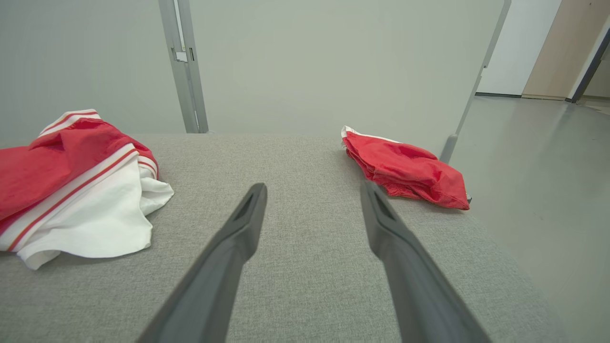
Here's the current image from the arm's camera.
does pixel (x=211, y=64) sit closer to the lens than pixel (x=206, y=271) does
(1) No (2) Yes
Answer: 1
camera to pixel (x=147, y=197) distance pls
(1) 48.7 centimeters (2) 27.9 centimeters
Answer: 2
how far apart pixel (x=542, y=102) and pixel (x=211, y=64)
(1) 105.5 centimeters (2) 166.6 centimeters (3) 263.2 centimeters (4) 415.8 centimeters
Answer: 4
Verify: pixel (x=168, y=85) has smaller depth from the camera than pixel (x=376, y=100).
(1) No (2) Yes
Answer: 2
